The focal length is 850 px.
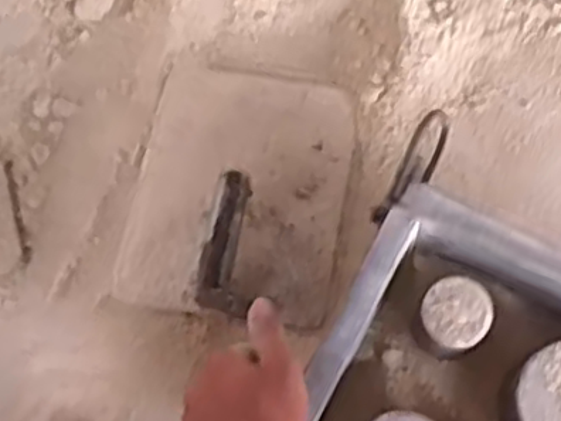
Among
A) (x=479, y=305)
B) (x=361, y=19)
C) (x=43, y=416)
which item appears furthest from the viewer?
(x=361, y=19)

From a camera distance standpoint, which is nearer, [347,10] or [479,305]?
[479,305]

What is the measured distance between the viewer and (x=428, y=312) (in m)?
0.54

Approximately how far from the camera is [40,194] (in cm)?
70.3

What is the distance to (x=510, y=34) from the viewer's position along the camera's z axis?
2.356 ft

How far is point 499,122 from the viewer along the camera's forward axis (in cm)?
69.8

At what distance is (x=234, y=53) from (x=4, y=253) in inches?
9.67

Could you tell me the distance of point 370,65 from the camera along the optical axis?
70.8cm

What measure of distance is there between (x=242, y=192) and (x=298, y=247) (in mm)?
69

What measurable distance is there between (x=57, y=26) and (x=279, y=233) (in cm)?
26.8

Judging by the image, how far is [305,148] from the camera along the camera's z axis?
70.3 cm

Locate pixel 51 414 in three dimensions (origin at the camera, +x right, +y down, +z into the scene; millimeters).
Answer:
(-167, 149, 655)

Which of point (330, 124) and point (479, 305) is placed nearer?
point (479, 305)

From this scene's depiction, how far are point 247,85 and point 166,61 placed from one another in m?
0.07

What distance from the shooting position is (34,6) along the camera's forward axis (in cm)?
74.6

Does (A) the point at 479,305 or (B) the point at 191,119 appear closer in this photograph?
(A) the point at 479,305

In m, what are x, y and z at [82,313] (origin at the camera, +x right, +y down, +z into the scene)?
(-0.150, 0.078, 0.676)

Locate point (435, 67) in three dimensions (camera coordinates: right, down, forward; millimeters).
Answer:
(128, -118, 693)

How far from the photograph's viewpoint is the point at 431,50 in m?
0.69

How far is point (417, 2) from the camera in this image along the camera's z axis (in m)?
0.70

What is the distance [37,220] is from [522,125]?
400 mm

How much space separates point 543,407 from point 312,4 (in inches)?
15.47

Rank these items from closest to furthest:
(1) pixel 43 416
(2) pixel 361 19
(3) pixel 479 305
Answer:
(3) pixel 479 305 → (1) pixel 43 416 → (2) pixel 361 19
